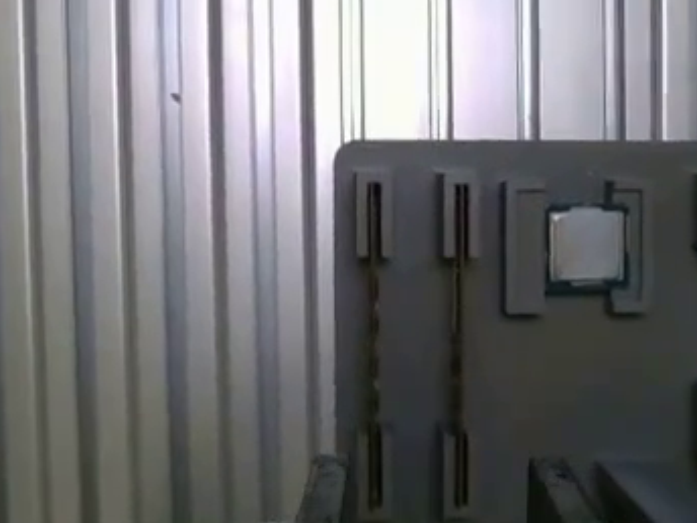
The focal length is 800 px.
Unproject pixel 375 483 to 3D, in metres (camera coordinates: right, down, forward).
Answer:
(0.012, 0.094, 0.344)

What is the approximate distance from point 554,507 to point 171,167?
262mm

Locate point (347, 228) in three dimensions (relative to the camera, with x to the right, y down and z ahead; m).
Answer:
(0.000, -0.015, 0.345)

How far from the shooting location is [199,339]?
35.7 centimetres

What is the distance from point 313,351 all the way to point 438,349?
0.06m

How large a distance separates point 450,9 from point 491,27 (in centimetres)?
2.0

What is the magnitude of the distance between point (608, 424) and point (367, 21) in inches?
8.18

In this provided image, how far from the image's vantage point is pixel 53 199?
1.154ft

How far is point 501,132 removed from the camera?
35.0 centimetres

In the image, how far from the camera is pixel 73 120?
349 millimetres

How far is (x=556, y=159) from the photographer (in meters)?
0.34

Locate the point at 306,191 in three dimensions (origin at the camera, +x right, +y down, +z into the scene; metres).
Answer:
(-0.018, -0.031, 0.352)

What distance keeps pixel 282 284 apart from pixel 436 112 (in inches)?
4.00

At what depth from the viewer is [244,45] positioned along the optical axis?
1.139 feet

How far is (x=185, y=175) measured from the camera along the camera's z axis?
351mm

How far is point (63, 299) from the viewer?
355 millimetres

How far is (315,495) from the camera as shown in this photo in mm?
136
